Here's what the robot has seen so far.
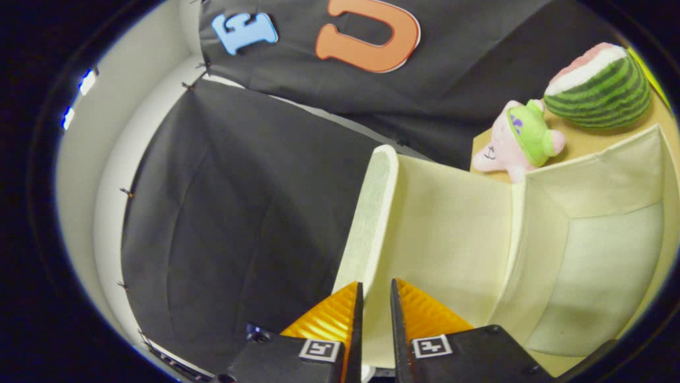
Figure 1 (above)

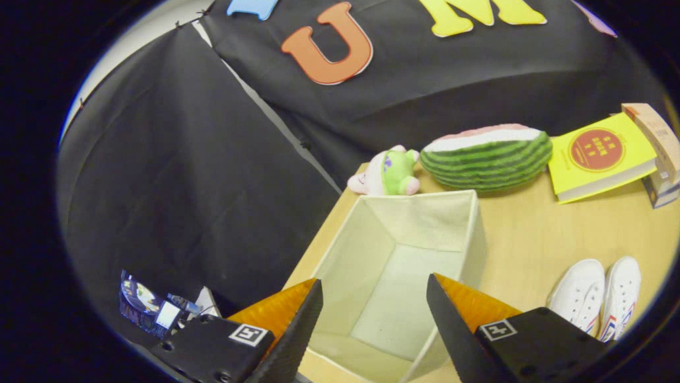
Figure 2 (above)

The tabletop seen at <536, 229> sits 241 millimetres from the camera.
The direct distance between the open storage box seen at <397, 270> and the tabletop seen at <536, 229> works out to 273 millimetres.
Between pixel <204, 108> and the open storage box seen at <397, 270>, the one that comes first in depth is the open storage box seen at <397, 270>.
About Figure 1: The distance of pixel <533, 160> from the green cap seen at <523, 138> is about 53 millimetres.
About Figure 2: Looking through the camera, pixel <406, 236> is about 360 millimetres away.
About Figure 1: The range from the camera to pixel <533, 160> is 258 millimetres.
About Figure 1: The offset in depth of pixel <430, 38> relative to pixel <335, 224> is -390 millimetres.
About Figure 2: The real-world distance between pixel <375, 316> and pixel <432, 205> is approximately 238 millimetres.
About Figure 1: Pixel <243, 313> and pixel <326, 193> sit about 622 millimetres from each other.
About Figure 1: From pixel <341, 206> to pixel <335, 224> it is 77 millimetres.
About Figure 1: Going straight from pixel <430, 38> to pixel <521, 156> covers 413 millimetres.
